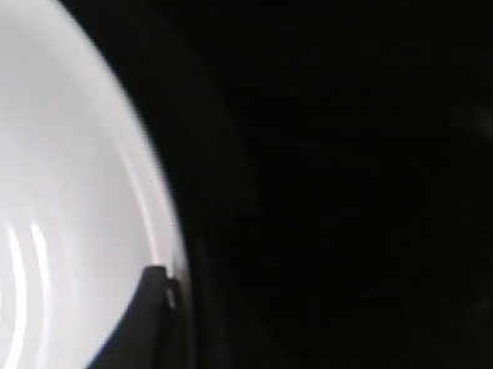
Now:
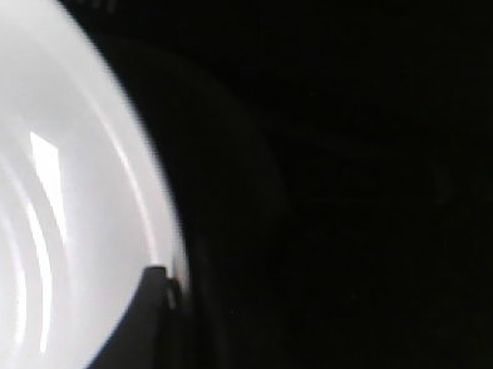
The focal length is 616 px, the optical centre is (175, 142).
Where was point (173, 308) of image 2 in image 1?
on the gripper
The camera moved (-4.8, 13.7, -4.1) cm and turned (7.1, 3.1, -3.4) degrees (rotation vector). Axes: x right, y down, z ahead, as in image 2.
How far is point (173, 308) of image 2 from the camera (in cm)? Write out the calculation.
In image 1: it moves with the camera, so can't triangulate
Depth by eye ≈ 8.3 cm
